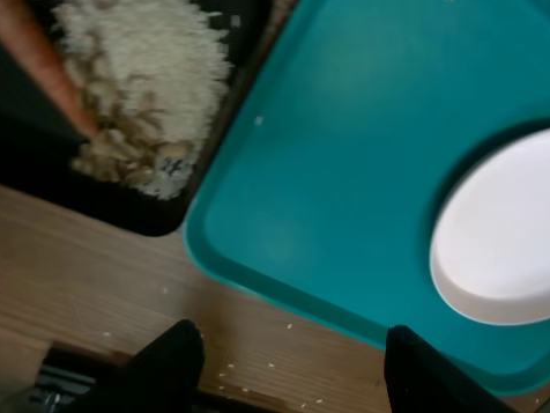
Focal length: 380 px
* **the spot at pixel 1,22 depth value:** 21.4 cm
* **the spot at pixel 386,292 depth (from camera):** 33.9 cm
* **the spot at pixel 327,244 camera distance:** 31.4 cm
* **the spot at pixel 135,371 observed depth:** 6.7 cm
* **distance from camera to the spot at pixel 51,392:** 35.2 cm
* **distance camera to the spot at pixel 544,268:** 33.0 cm
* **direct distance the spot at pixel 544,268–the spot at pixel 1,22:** 44.5 cm
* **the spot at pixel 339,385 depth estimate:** 39.7 cm
